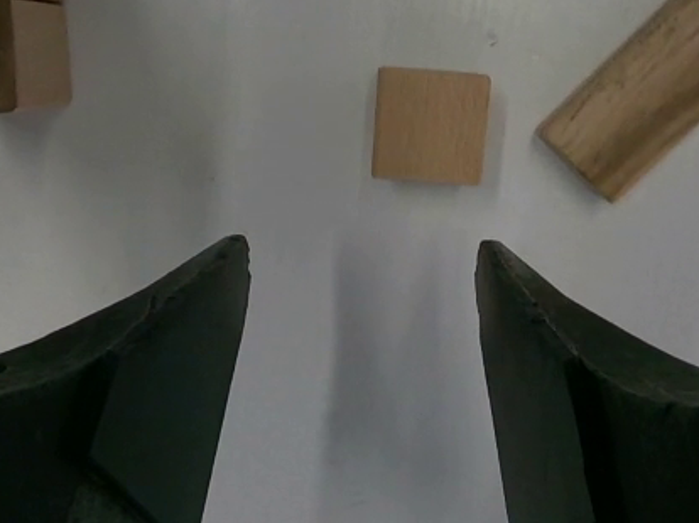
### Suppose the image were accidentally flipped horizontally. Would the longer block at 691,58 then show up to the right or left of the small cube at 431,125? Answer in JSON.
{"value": "left"}

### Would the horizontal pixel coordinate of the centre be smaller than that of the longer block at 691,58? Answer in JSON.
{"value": "yes"}

